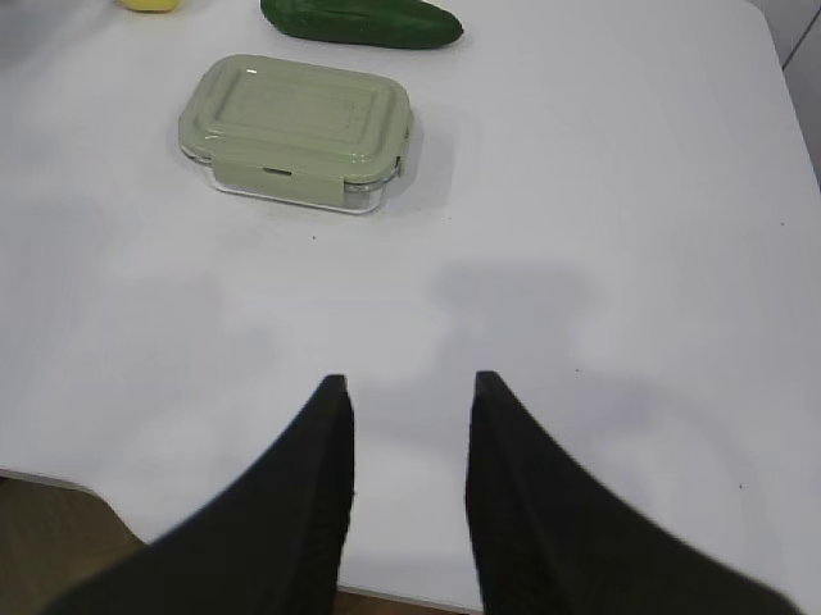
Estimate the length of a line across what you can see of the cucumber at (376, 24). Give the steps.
Physical size ≈ 16.3 cm
Endpoints: (272, 24), (459, 24)
Apparent size = 459 - 272 = 187 px
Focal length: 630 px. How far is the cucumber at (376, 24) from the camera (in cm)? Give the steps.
Depth = focal length × physical size / apparent size = 630 × 16.3 / 187 = 54.9 cm
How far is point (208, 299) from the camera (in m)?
0.400
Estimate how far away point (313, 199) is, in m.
0.429
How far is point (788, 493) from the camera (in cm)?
35.1
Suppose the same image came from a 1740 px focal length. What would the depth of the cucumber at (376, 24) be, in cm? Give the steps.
Depth = focal length × physical size / apparent size = 1740 × 16.3 / 187 = 151.7 cm
